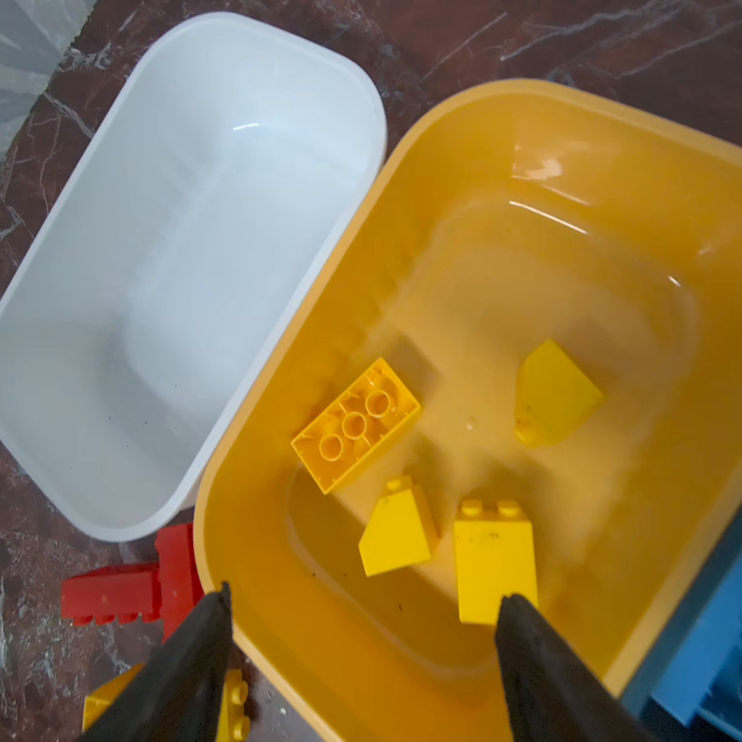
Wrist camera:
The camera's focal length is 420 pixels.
Based on this wrist cam shot, is the white tub at (x=223, y=176) left of where the TCP is now?
a: No
b: Yes
=> b
Based on this wrist cam shot, is the yellow tub at (x=553, y=214) left of where the TCP is now?
a: No
b: Yes
=> a
Based on this wrist cam shot, is the yellow brick at (x=491, y=534) left of where the TCP is now?
a: Yes
b: No
=> b
How much reach is still needed along the approach axis to get level with the yellow brick at (x=491, y=534)?
a: 0.039 m
b: 0.067 m
=> b
Would you say the end effector should go up or down, in its camera view, to point directly at the white tub at (x=223, y=176)?
a: up
b: down
=> a
In gripper-forward terms, how far away is the white tub at (x=223, y=176) from the tips?
a: 0.379 m
b: 0.249 m
c: 0.576 m
=> b
Still short of the yellow tub at (x=553, y=214) after the jaws advance 0.092 m straight ahead?
a: No
b: Yes
=> b
